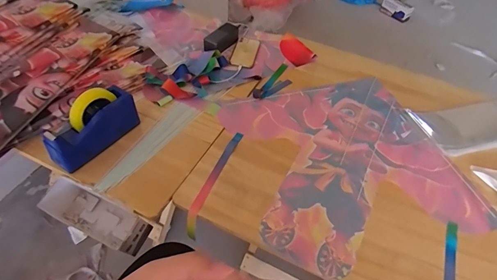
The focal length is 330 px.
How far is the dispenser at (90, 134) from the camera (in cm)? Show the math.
Edge pixels: (49, 156), (131, 95)
True span ≈ 23.5 cm
Apparent span = sqrt((131 - 49)^2 + (156 - 95)^2) = 102 px
Depth = focal length * true span / apparent span = 330 * 23.5 / 102 = 76.0 cm
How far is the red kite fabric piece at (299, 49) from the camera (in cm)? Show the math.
Edge pixels: (282, 37), (311, 61)
True span ≈ 12.9 cm
Apparent span = sqrt((311 - 282)^2 + (61 - 37)^2) = 38 px
Depth = focal length * true span / apparent span = 330 * 12.9 / 38 = 112.0 cm
